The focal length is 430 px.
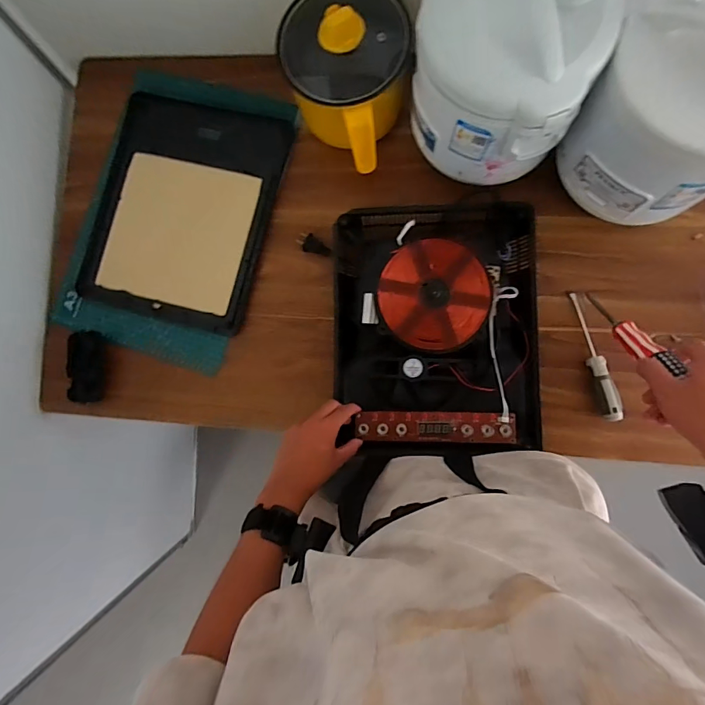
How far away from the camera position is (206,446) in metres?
1.425

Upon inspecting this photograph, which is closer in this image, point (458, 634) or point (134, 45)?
point (458, 634)

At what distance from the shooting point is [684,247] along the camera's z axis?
0.602 m

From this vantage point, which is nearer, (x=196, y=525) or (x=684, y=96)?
(x=684, y=96)

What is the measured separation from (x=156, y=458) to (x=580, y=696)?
1.292 metres

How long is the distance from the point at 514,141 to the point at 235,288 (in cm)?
42.5

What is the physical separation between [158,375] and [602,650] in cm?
62.7

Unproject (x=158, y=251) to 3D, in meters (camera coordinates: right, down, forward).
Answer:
(-0.302, -0.158, 0.664)

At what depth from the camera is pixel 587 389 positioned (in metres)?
0.588

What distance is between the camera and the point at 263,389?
0.655 m

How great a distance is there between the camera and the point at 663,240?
1.981 ft

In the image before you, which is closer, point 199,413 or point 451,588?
point 451,588

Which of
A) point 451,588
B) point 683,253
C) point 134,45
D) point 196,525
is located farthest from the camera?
point 196,525

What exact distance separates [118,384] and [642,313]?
78.3 cm

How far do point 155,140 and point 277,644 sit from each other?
71.1cm

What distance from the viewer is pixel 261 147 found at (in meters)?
0.670

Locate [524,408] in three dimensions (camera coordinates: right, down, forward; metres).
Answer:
(0.232, 0.075, 0.574)

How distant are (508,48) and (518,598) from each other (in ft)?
1.600

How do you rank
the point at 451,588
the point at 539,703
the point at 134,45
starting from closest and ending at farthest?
the point at 539,703
the point at 451,588
the point at 134,45

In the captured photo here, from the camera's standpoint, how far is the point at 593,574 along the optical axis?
0.287 metres

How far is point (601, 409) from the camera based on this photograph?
574mm

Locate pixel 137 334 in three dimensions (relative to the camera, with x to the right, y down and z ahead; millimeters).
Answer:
(-334, -28, 660)

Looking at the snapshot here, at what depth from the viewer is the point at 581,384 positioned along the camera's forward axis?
0.593 metres
